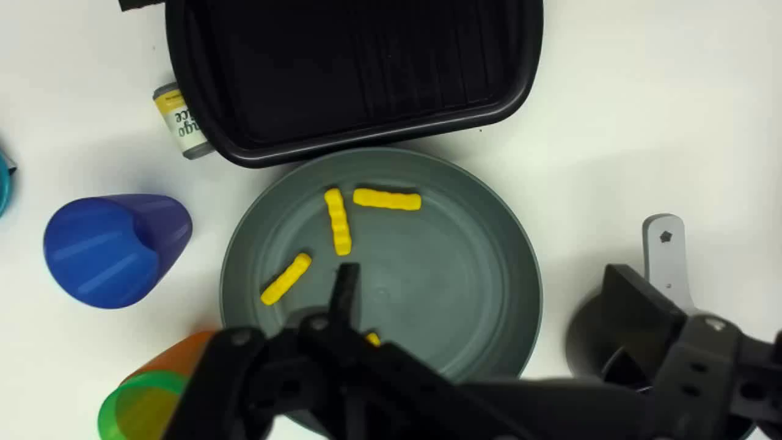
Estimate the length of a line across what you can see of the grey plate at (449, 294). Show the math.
Physical size ≈ 23.3 cm
Edge pixels: (241, 220), (540, 291)
Size in pixels = √((540 − 241)² + (291 − 220)²) = 307 px
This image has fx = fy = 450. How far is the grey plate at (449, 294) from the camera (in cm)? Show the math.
Distance = focal length × physical size / size in pixels = 450 × 23.3 / 307 = 34.2 cm
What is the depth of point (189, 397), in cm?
8.9
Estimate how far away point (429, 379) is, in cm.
8.8
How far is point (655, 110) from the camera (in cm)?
34.4
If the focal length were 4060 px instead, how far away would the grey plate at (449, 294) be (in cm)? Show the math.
Distance = focal length × physical size / size in pixels = 4060 × 23.3 / 307 = 308.1 cm
